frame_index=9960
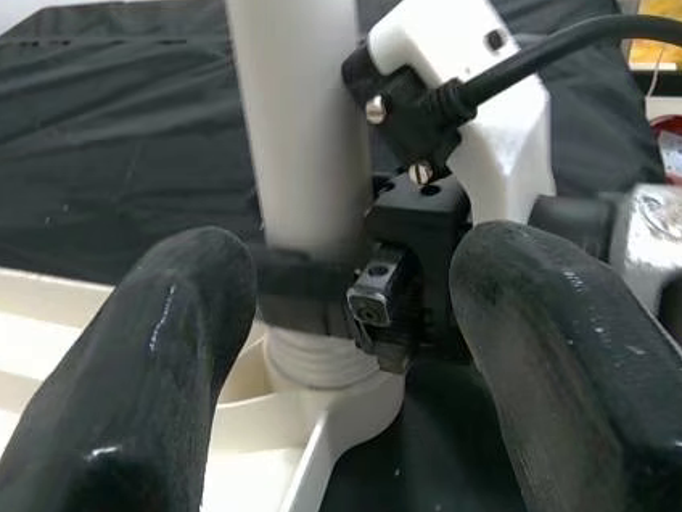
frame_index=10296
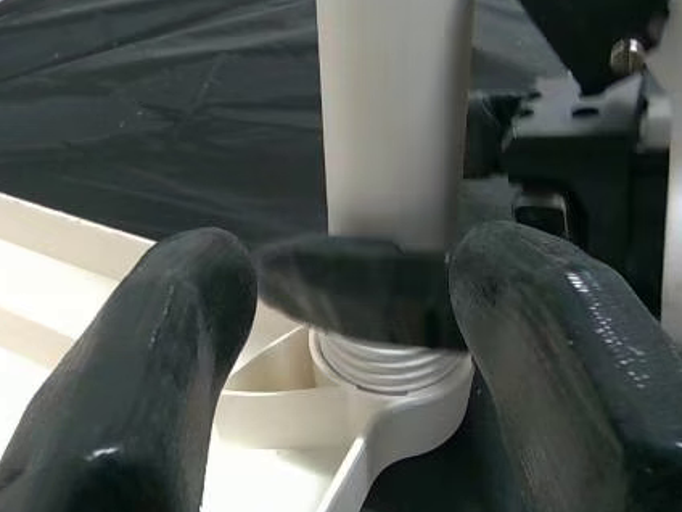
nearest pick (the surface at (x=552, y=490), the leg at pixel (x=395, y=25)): surface at (x=552, y=490)
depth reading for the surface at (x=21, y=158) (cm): 36.9
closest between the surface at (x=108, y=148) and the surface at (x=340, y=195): surface at (x=340, y=195)
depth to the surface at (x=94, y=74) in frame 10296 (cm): 45.0
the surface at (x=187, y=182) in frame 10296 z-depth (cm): 33.0
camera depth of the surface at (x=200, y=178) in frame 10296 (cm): 33.3
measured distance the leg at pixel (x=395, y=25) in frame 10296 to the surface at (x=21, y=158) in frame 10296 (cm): 30.2
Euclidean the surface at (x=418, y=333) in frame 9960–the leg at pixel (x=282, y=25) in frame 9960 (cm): 9.7
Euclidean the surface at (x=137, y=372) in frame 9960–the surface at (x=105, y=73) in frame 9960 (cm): 54.2
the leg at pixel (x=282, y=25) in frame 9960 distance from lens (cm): 17.4
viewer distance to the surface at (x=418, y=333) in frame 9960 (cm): 19.8
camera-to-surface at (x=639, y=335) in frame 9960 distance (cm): 6.7
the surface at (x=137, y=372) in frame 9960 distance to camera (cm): 6.3
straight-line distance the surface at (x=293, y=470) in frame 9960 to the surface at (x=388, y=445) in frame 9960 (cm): 3.6
